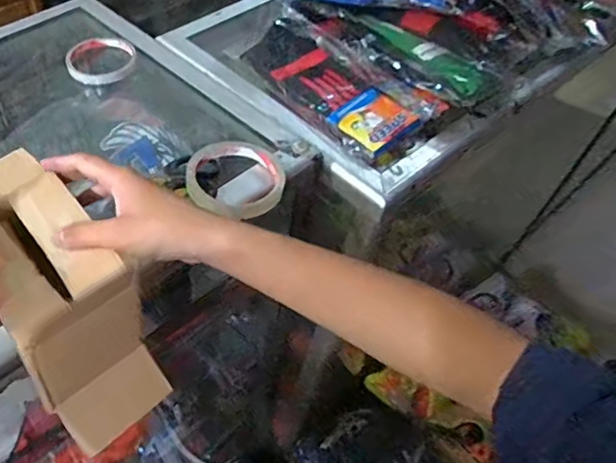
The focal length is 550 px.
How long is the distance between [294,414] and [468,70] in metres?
0.732

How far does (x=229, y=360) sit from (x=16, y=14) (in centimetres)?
116.3

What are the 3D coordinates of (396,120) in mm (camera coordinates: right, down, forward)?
(87, -116, 597)

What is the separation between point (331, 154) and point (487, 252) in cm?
102.2

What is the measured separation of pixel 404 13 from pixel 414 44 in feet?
0.122

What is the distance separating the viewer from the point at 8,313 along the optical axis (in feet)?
1.051

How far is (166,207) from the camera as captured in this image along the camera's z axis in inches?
14.29

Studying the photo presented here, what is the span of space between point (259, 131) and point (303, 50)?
156 millimetres

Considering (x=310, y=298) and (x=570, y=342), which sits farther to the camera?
(x=570, y=342)

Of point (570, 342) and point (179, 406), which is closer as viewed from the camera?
point (179, 406)

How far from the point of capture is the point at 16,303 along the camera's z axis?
0.326m

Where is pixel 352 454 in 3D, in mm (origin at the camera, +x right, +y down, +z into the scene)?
(71, 410, 1098)

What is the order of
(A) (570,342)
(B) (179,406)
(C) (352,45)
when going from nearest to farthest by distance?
1. (C) (352,45)
2. (B) (179,406)
3. (A) (570,342)

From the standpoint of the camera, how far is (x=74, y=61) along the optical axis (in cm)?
60.9

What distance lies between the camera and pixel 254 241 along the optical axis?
37.0 centimetres

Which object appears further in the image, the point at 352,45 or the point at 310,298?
the point at 352,45

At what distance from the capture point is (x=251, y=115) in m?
0.594

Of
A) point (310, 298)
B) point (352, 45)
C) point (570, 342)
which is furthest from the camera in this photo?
point (570, 342)

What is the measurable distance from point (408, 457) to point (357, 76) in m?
0.765

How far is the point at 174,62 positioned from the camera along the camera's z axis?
2.118 ft

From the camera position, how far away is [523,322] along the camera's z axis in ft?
4.738

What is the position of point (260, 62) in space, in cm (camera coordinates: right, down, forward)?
(-5.9, -20.5, 66.0)

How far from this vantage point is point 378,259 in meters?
0.619
